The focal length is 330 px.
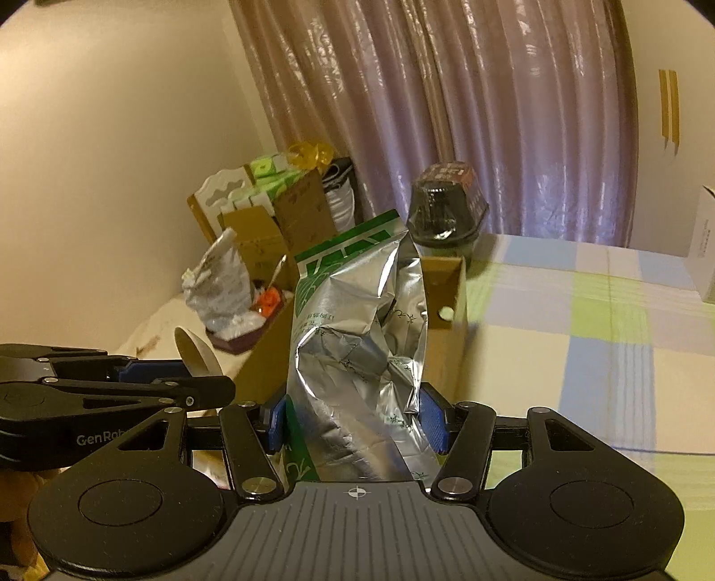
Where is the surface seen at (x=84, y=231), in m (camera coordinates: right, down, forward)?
(-1.166, -0.335, 1.059)

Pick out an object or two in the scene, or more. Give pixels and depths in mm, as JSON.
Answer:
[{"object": "table", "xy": [581, 322], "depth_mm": 432}, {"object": "foil bag", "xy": [358, 358], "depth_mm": 119}]

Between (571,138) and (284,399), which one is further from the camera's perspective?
(571,138)

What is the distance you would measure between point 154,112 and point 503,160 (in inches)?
65.60

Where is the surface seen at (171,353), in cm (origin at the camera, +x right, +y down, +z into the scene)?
(-70.8, 17.2, 114.2)

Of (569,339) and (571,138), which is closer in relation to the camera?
(569,339)

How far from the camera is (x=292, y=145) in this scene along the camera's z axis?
5.592ft

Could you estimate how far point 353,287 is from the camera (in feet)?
0.430

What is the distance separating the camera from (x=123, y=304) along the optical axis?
1.290 metres

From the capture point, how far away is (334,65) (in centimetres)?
131.2

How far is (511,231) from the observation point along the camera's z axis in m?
1.495

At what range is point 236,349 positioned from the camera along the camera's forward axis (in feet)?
3.383

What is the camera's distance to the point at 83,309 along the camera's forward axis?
3.658ft

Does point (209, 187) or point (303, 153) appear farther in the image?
point (303, 153)

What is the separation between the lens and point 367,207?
1.745m

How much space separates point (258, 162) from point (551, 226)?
139.5 centimetres

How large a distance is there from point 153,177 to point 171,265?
18.01 inches

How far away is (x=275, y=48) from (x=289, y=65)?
148 mm
